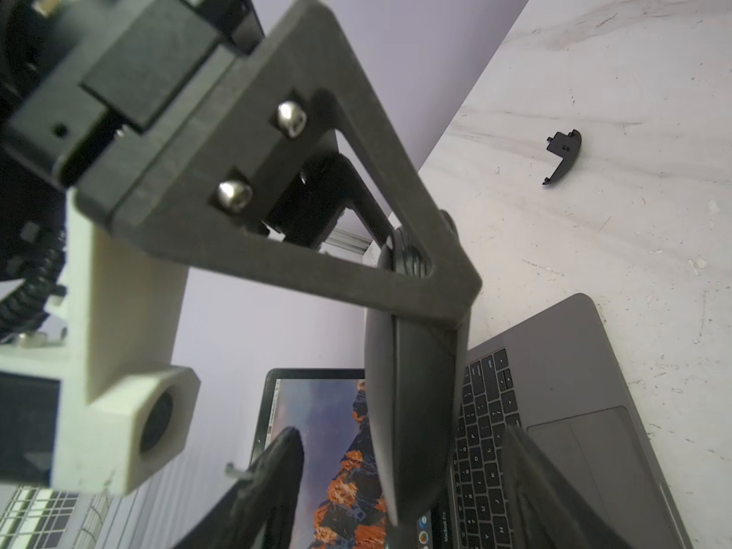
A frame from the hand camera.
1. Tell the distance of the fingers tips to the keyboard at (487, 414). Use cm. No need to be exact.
24 centimetres
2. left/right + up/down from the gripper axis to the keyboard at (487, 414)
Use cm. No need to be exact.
right: 8 centimetres / down: 17 centimetres
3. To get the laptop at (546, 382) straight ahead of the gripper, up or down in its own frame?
down
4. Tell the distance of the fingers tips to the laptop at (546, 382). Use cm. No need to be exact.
21 centimetres
